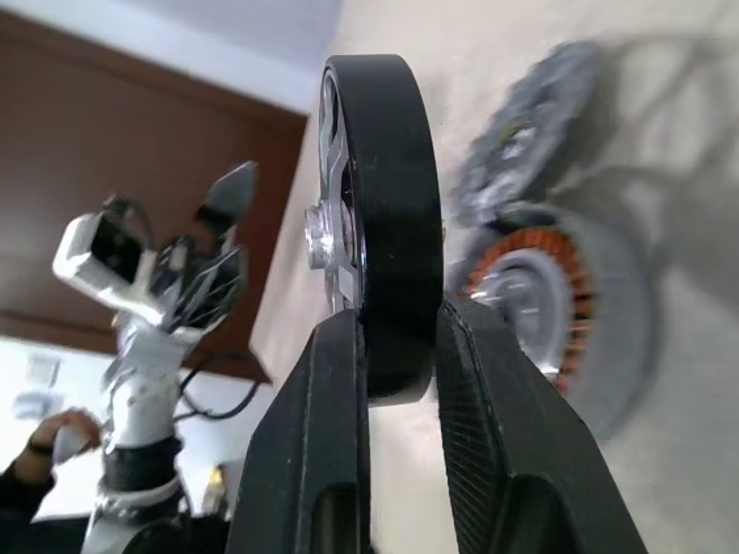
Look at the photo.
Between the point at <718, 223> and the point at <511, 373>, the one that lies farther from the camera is the point at <718, 223>.
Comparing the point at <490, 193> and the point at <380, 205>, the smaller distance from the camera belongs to the point at <380, 205>.
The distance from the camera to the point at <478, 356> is 8 cm.
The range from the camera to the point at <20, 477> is 92 cm.
